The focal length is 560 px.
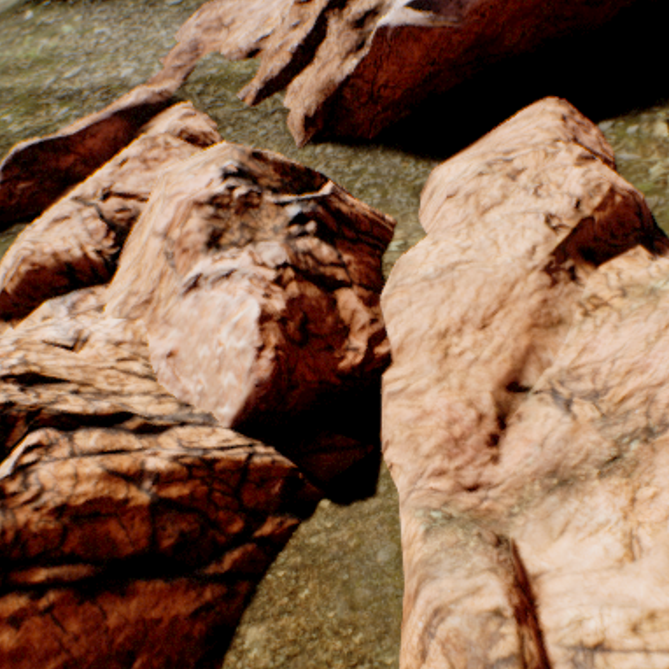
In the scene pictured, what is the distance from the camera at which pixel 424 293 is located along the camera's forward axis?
22331 mm

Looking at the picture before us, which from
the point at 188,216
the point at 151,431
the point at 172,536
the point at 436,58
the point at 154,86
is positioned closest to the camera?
the point at 172,536

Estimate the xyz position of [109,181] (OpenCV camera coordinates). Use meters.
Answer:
(-12.17, -8.10, 33.74)

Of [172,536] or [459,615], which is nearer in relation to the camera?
[459,615]

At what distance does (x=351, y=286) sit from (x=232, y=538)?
10711mm

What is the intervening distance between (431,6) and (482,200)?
15546 mm

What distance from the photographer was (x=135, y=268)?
90.6ft

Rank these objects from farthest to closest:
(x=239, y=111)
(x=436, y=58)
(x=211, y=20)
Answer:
(x=211, y=20) > (x=239, y=111) > (x=436, y=58)

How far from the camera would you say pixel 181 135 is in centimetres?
3762

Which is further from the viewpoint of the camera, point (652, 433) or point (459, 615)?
point (652, 433)

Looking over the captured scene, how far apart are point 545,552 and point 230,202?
59.0 ft

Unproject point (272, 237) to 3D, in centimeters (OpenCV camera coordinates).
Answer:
(-237, -372, 2362)

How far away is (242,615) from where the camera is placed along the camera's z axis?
53.1 feet

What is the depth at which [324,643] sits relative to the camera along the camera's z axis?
15.1m

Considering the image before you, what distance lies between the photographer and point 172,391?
2217 cm

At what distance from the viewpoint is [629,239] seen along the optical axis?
22.4 meters

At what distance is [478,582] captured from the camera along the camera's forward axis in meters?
13.6

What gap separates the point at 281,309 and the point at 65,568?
1048cm

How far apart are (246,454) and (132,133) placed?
30.0 m

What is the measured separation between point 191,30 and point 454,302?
42.2m

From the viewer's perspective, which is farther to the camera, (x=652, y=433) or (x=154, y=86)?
(x=154, y=86)

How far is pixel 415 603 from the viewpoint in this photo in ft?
47.3

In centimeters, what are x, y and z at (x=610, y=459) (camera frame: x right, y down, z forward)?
(811, 368, 1541)
